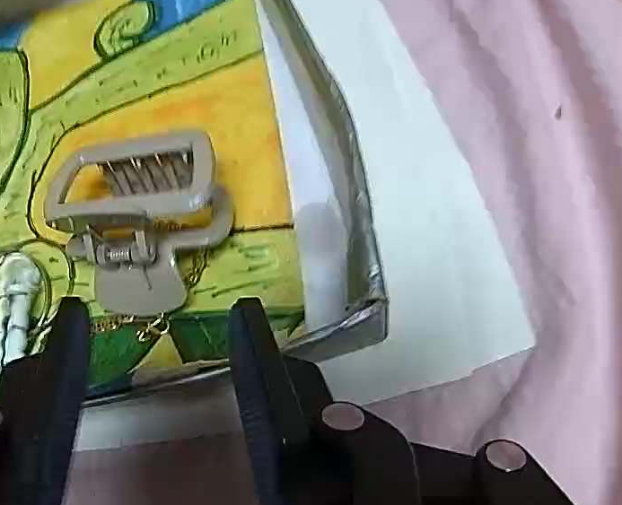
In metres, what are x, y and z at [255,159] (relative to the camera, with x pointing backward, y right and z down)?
(-0.204, -0.021, -0.035)

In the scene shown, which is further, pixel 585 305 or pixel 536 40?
pixel 536 40

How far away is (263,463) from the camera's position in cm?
8.5

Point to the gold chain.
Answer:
(144, 326)

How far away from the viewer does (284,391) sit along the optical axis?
9.5cm

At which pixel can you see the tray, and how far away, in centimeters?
[356,230], 15.5 centimeters

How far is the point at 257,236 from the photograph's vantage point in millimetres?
189

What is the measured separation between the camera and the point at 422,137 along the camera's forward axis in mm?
198

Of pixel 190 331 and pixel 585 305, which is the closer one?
pixel 585 305

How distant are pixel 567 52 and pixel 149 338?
19.0 centimetres

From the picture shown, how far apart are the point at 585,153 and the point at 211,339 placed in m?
0.142

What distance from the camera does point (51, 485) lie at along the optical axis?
0.071 meters

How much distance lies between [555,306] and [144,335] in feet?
0.435

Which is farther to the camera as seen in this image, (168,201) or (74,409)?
(168,201)

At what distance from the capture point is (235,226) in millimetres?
192

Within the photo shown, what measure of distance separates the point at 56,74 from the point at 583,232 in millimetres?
248

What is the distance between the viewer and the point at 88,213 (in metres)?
0.168

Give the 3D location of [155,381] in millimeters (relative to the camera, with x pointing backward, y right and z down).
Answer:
(-139, -39, 35)

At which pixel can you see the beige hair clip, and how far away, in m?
(137,209), 0.168 m

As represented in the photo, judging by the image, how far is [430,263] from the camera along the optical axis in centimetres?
17.6
